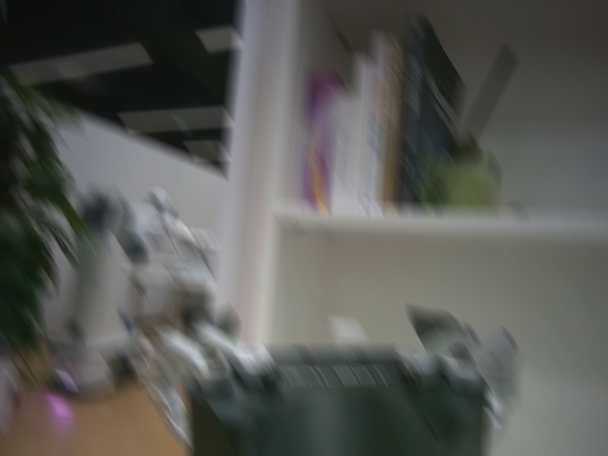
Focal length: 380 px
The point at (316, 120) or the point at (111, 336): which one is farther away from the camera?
the point at (111, 336)
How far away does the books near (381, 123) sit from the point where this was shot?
48.1 cm
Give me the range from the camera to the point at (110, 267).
246.6 cm
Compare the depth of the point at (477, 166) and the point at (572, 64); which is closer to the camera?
the point at (477, 166)
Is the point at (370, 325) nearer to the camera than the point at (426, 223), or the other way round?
the point at (426, 223)
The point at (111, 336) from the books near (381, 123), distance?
261.6 cm
